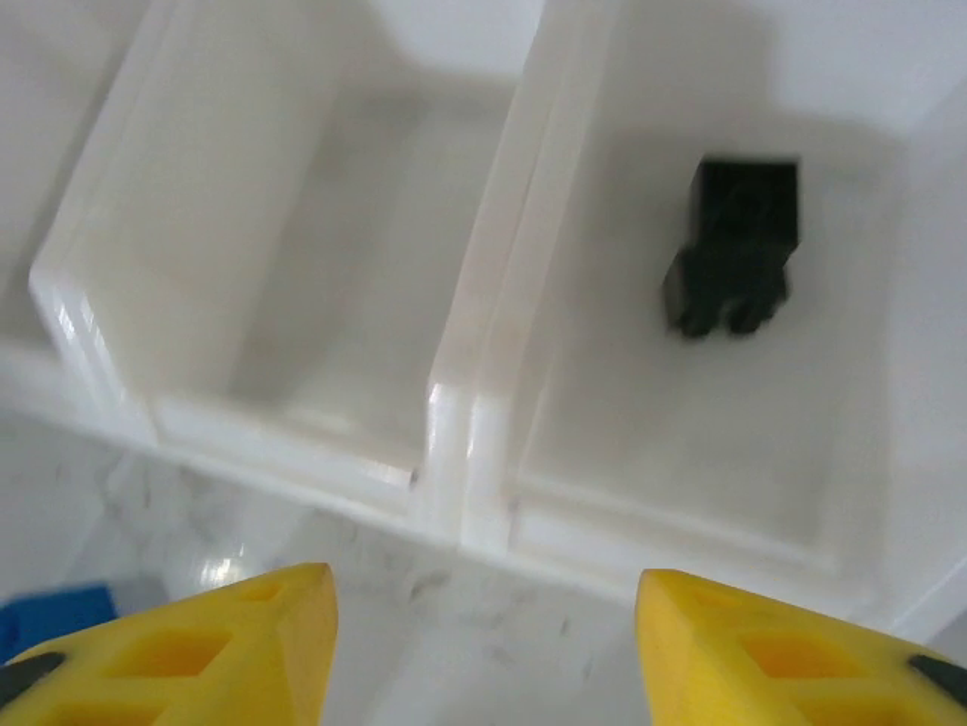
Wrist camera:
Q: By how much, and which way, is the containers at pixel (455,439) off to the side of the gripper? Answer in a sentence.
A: The sideways correction needed to align the end effector with the containers at pixel (455,439) is 0.8cm to the left.
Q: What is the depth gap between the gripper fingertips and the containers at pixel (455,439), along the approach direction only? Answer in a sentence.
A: The containers at pixel (455,439) lie ahead of the gripper tips, along the gripper axis, by 6.0cm.
